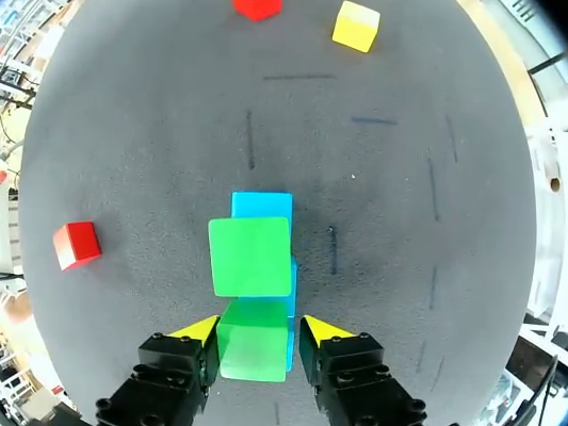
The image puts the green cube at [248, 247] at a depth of 80 millimeters.
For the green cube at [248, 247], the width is 29 millimeters.
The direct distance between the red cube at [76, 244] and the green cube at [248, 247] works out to 143 millimeters.
